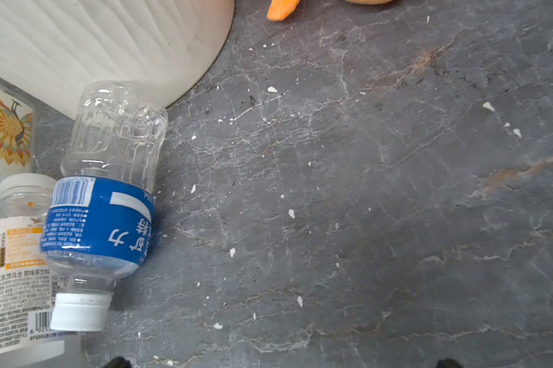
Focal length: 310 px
Suppose a toy car drives from the white-capped bottle at (98, 226) straight to the photo's left side. Does it have to cross the middle of the photo? Return JSON.
Answer: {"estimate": "no"}
Suppose the barcode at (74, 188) gets bumped leftward in the photo. Does that move it toward the centre? Return JSON.
Answer: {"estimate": "no"}
